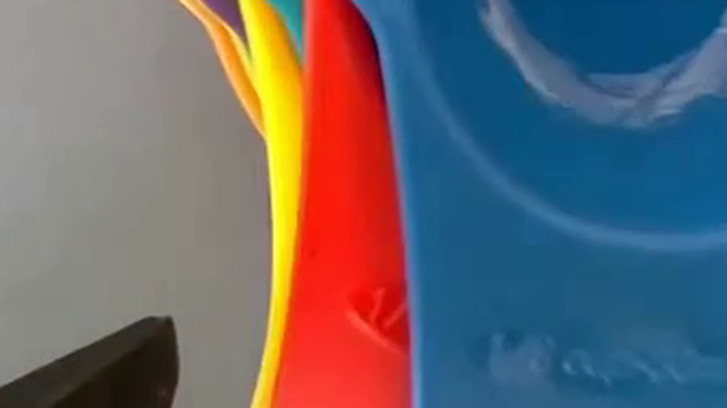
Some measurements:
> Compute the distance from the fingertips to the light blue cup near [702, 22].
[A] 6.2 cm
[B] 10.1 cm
[A] 6.2 cm
